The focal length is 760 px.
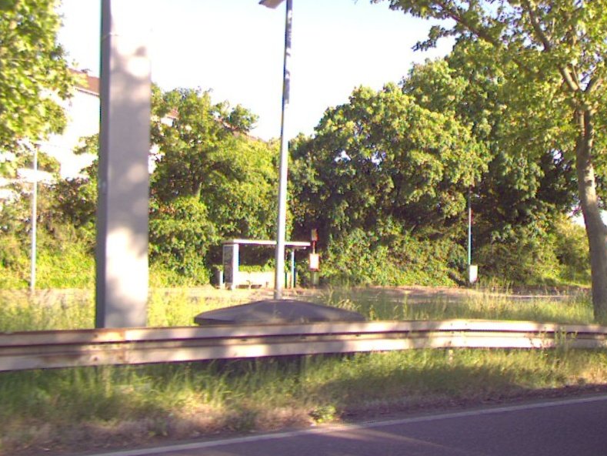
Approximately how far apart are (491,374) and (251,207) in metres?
29.7

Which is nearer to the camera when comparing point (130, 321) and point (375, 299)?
point (130, 321)

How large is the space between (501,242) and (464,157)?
10611 millimetres

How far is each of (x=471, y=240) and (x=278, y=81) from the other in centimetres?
3459

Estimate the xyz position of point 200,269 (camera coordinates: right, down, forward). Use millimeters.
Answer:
(-5078, 1982, 37511)

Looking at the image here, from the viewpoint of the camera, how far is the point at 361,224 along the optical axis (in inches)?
1669

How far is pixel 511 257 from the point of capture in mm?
48006

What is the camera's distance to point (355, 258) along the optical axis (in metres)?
42.4

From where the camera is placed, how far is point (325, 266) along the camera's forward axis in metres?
41.4

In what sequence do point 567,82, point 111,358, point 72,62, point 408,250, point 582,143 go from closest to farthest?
1. point 111,358
2. point 72,62
3. point 567,82
4. point 582,143
5. point 408,250

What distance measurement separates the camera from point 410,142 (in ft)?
123

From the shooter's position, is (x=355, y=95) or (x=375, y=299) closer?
(x=375, y=299)

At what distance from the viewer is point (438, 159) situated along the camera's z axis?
38.4 metres

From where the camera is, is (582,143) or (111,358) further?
(582,143)

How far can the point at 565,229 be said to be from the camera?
54660mm

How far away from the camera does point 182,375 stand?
698 cm

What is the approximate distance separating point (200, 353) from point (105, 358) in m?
0.88

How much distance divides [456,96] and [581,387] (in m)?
41.6

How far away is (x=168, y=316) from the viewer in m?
9.77

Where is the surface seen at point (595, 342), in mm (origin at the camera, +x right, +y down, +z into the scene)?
(1903, 716, 4889)

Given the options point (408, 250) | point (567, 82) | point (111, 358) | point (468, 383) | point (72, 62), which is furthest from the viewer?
point (408, 250)

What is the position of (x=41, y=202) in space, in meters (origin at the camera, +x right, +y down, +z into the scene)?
(-12.37, -1.11, 35.95)

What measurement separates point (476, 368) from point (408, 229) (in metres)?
38.0
